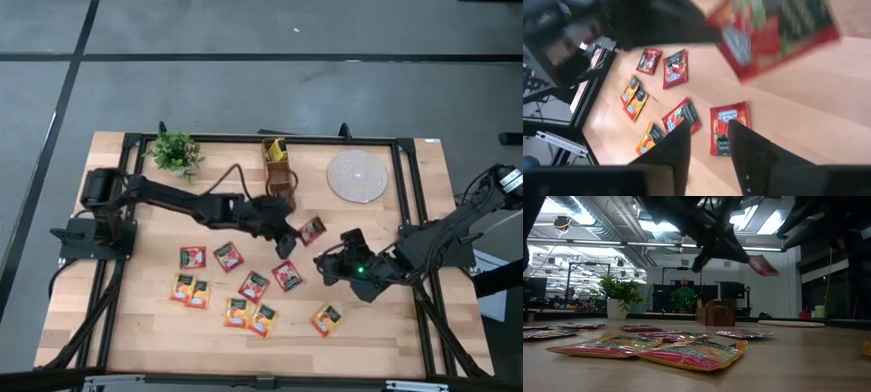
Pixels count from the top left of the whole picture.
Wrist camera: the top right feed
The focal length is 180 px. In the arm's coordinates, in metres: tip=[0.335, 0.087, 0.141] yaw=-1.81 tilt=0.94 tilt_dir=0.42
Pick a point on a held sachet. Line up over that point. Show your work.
Held sachet: at (773, 32)
Where the gripper would land: (782, 143)
Offset right in the image ≈ 0.038 m (measured in the arm's xy plane; from this camera angle, the point appears left of the landing spot)
Offset up in the image ≈ 0.063 m
Image right, in the arm's axes = (cos(yaw), sin(yaw)) = (cos(-1.81), sin(-1.81)) = (-0.237, -0.972)
Image up, in the arm's axes = (-sin(yaw), cos(yaw)) = (0.972, -0.237)
Move = offset right · image right + offset up · image up = 0.038 · (-0.237, -0.972) + 0.063 · (0.972, -0.237) = (0.052, -0.052) m
New position = tip + move = (0.335, 0.087) + (0.052, -0.052) = (0.387, 0.035) m
Length of the move = √(0.052² + (-0.052)²) = 0.074 m
Lined up before the move (within 0.02 m)? 0.074 ≥ 0.02, so no
